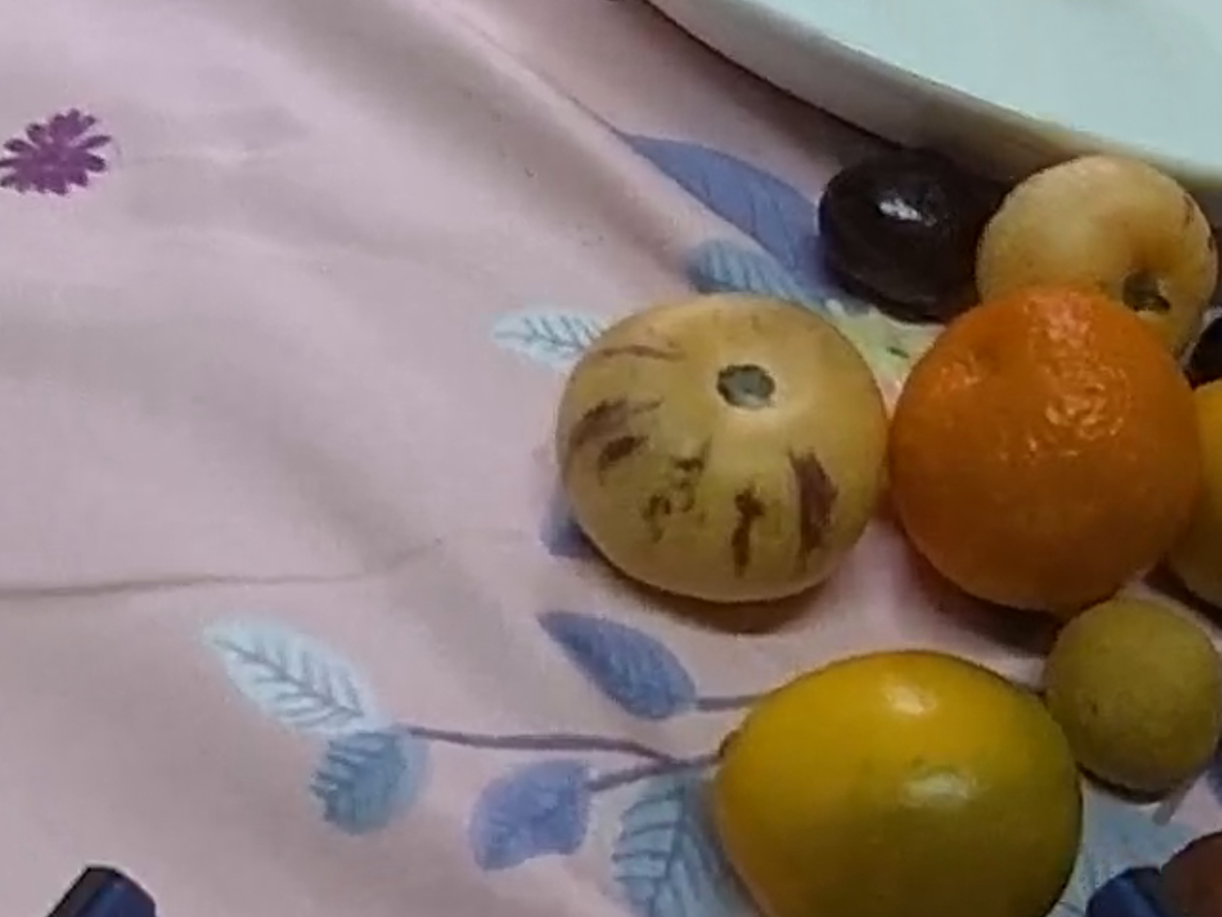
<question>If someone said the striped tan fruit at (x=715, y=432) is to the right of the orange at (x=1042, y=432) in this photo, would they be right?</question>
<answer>no</answer>
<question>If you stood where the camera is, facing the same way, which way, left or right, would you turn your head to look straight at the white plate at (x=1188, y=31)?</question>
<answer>right</answer>
